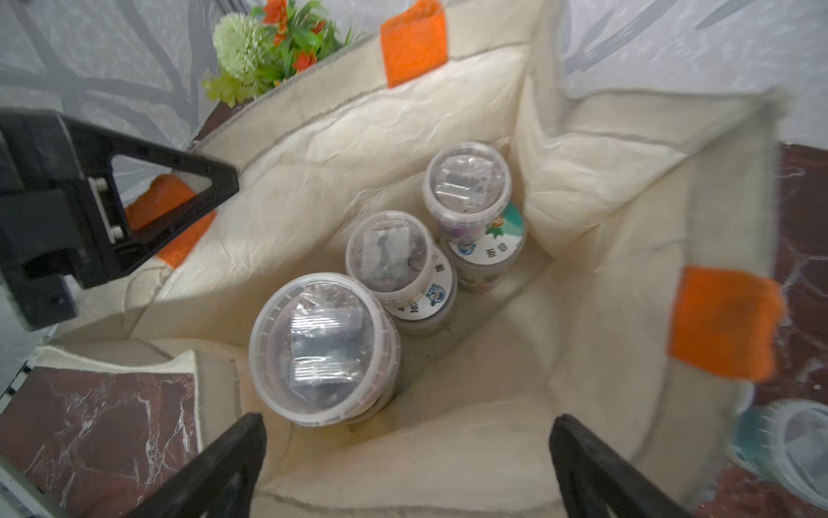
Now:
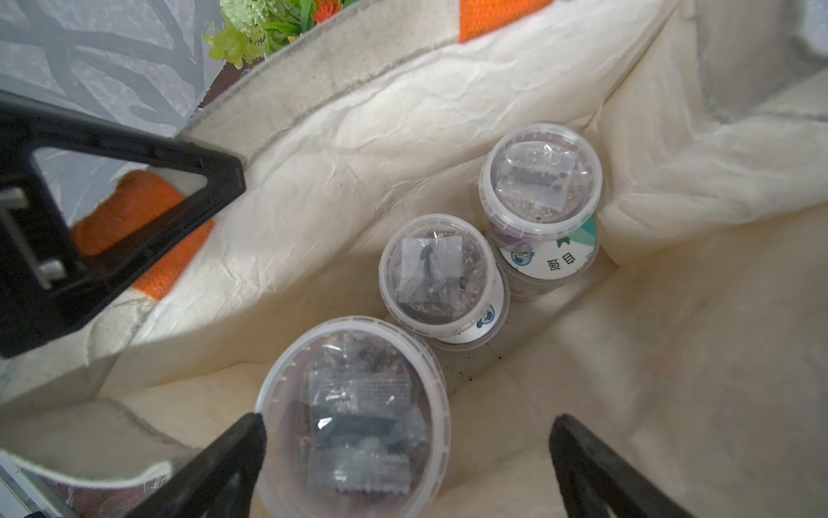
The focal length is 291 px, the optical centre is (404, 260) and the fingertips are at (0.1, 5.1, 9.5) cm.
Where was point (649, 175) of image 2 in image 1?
[536, 176]
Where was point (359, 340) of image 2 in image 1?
[326, 289]
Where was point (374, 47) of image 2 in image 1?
[329, 91]
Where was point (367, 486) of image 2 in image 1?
[330, 380]
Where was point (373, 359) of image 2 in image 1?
[336, 301]
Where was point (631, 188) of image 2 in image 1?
[532, 188]
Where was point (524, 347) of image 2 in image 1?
[478, 329]
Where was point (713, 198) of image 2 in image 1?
[581, 192]
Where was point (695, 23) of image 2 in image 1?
[532, 75]
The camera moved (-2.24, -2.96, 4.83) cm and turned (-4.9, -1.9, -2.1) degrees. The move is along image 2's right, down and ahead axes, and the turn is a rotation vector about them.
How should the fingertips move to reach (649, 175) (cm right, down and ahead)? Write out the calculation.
Match in image 1: (536, 176)
Lens distortion: small
Corrected for the turn = (536, 176) rotated by (4.9, 1.9, 2.1) degrees = (555, 152)
Parallax in x = 555 - 649 = -94 px
Pixels from centre = 555 - 404 = 151 px
Depth = (focal length * move right - pixels from centre * move ahead) / parallax = (291 * (-2.24) - 151 * 4.83) / (-94) = (-651.84 - 729.33) / (-94) = -1381.17 / (-94) = 14.7 cm
Right of the camera ≈ 12.4 cm
Down from the camera ≈ -4.1 cm
Offset = (right, down, depth) - fingertips = (12.4, -4.1, 14.7) - (0.1, 5.1, 9.5) = (12.3, -9.2, 5.2) cm
Between the fingers? no
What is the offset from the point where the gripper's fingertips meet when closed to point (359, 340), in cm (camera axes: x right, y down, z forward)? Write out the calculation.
Match in image 1: (326, 289)
Lens distortion: small
Corrected for the turn = (326, 289) rotated by (4.9, 1.9, 2.1) degrees = (336, 261)
Parallax in y = 261 - 340 = -79 px
Pixels from centre = 261 - 260 = 1 px
Depth = (focal length * move down - pixels from centre * move ahead) / parallax = (291 * (-2.96) - 1 * 4.83) / (-79) = (-861.36 - 4.83) / (-79) = -866.19 / (-79) = 11.0 cm
Right of the camera ≈ -1.7 cm
Down from the camera ≈ 2.8 cm
Offset = (right, down, depth) - fingertips = (-1.7, 2.8, 11.0) - (0.1, 5.1, 9.5) = (-1.8, -2.3, 1.5) cm
Between the fingers? no
